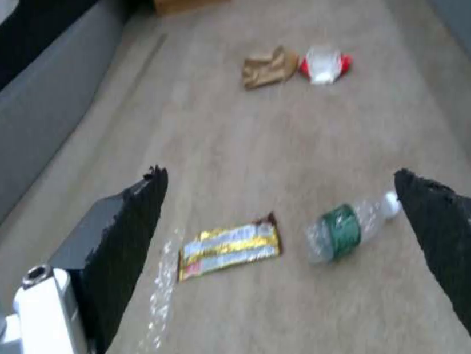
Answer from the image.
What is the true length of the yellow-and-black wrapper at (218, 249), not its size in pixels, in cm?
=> About 20cm.
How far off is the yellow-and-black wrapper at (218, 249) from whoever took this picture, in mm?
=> 535mm from the camera.
